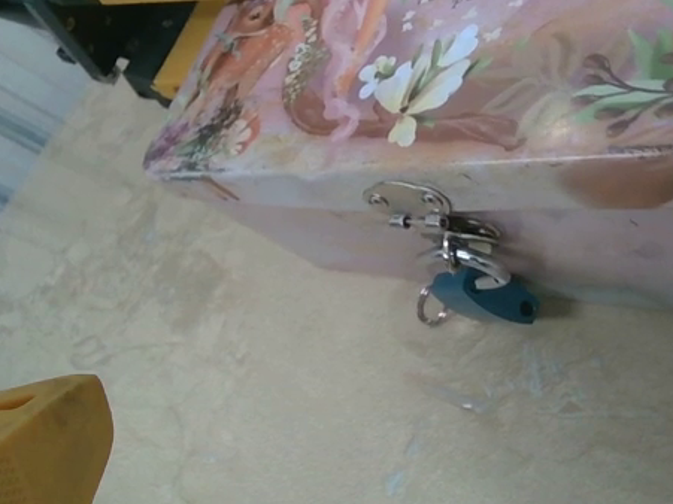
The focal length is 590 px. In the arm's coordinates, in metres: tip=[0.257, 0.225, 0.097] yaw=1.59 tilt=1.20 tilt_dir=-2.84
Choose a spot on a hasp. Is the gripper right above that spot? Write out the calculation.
Hasp: at (427, 205)
Spot straight below the gripper: (597, 490)
Error right in the image ≈ -0.003 m
Error up in the image ≈ 0.048 m
Image right, in the arm's axes = (cos(yaw), sin(yaw)) = (cos(1.59), sin(1.59)) = (-0.019, 1.000)
Image up, in the arm's axes = (-sin(yaw), cos(yaw)) = (-1.000, -0.019)
Move = error right * image right + error up * image up = -0.003 * (-0.019, 1.000) + 0.048 * (-1.000, -0.019) = (-0.048, -0.004) m
Goal = tip + move = (0.257, 0.225) + (-0.048, -0.004) = (0.209, 0.221) m
Distance to move = sqrt((-0.048)^2 + (-0.004)^2) = 0.048 m
Lined up (within 0.02 m)? 0.048 >= 0.02, so no
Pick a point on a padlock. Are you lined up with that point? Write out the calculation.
Padlock: at (485, 295)
Spot straight below the gripper: (597, 490)
Error right in the image ≈ -0.012 m
Error up in the image ≈ 0.046 m
Image right, in the arm's axes = (cos(yaw), sin(yaw)) = (cos(1.59), sin(1.59)) = (-0.019, 1.000)
Image up, in the arm's axes = (-sin(yaw), cos(yaw)) = (-1.000, -0.019)
Move = error right * image right + error up * image up = -0.012 * (-0.019, 1.000) + 0.046 * (-1.000, -0.019) = (-0.046, -0.013) m
Goal = tip + move = (0.257, 0.225) + (-0.046, -0.013) = (0.211, 0.212) m
Distance to move = sqrt((-0.046)^2 + (-0.013)^2) = 0.048 m
Lined up (within 0.02 m)? 0.048 >= 0.02, so no
